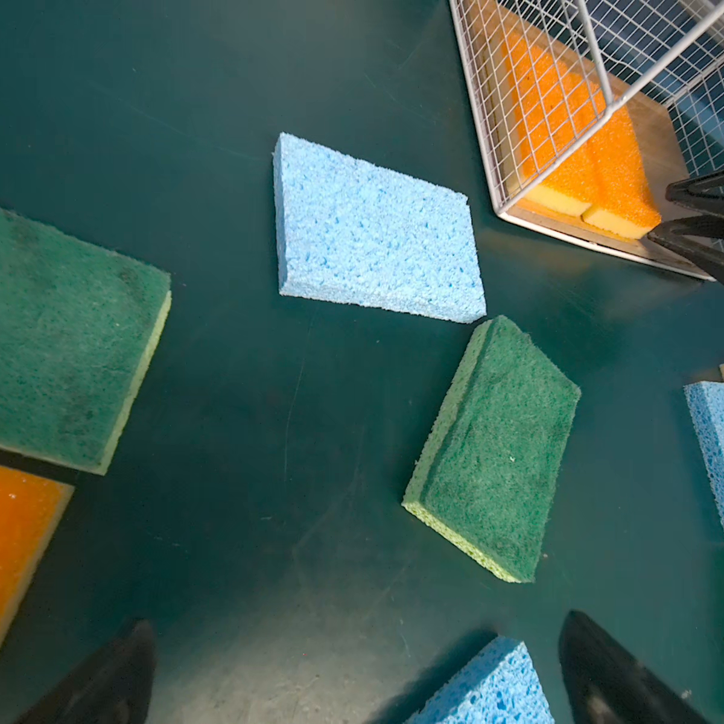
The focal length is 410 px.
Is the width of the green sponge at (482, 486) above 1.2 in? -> Yes.
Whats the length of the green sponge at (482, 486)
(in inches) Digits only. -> 4.3
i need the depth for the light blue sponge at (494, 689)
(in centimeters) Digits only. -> 17.3
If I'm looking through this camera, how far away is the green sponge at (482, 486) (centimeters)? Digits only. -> 18.9
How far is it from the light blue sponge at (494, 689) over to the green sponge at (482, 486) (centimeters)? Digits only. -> 7.9
